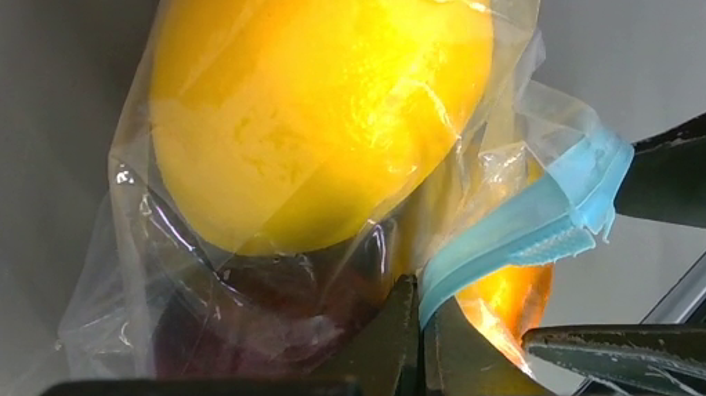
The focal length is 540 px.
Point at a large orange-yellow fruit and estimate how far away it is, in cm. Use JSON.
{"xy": [323, 48], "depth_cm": 10.0}
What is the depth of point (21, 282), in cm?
12.6
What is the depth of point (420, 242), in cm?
12.7
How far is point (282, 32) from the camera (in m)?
0.098
